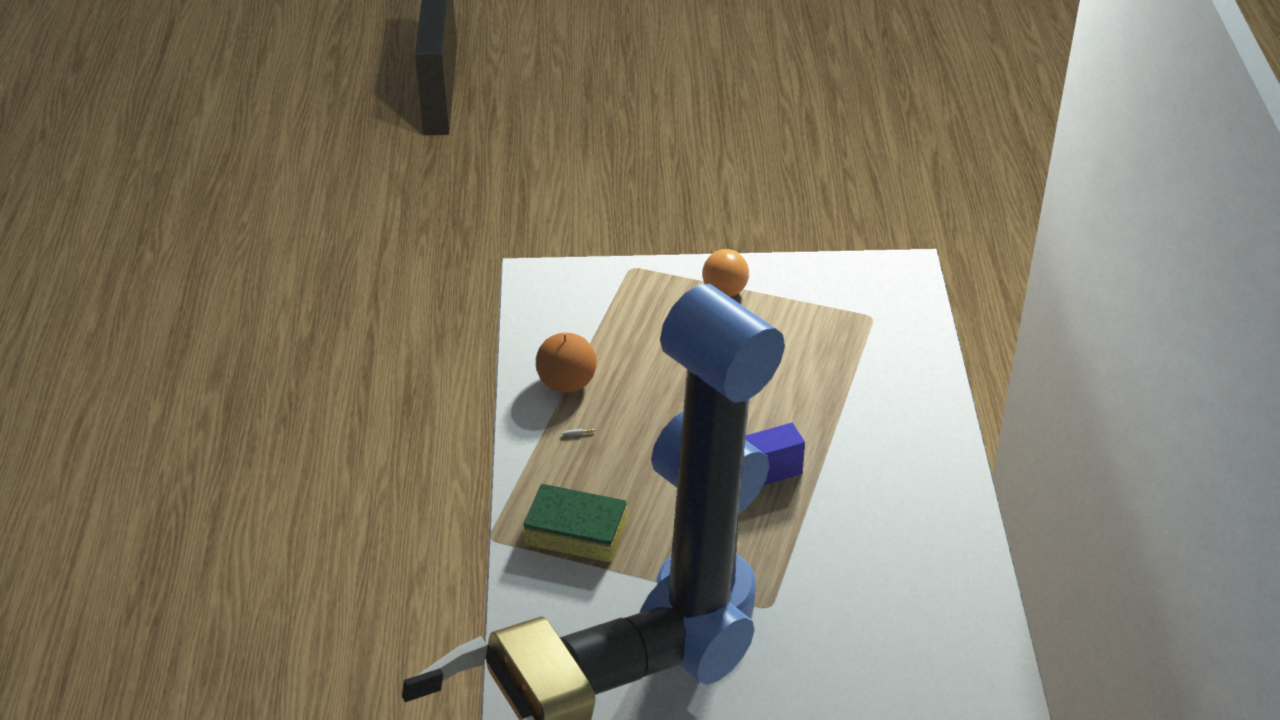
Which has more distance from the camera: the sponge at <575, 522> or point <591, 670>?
the sponge at <575, 522>
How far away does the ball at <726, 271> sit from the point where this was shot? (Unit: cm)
approx. 209 centimetres
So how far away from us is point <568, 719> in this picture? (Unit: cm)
approx. 154 centimetres
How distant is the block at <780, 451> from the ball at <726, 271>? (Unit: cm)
approx. 30 centimetres
